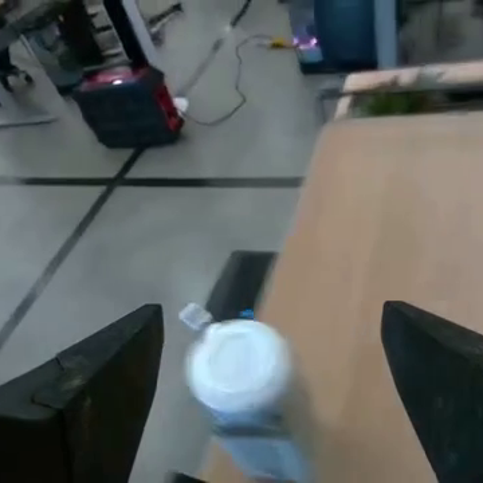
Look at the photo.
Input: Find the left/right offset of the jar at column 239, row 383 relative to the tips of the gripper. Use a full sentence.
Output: The horizontal offset in the image from the tool tip to the jar at column 239, row 383 is 8 millimeters left.
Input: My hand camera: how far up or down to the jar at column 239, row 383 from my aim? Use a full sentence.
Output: In the tool frame, the up-or-down offset from the tool line to the jar at column 239, row 383 is 60 millimeters down.
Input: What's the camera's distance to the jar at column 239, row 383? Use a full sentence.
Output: The depth at the jar at column 239, row 383 is 181 millimeters.
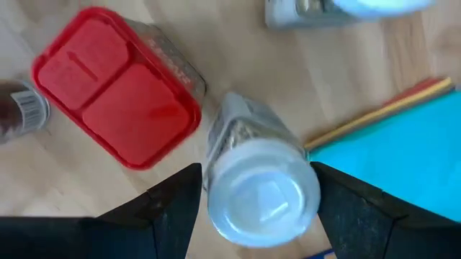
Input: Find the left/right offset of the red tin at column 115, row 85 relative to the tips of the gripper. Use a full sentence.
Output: The horizontal offset in the image from the tool tip to the red tin at column 115, row 85 is 59 millimeters left.
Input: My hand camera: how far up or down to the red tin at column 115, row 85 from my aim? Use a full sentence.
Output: In the tool frame, the up-or-down offset from the tool line to the red tin at column 115, row 85 is 40 millimeters up.
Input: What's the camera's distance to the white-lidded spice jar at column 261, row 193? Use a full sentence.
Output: The depth at the white-lidded spice jar at column 261, row 193 is 90 millimeters.
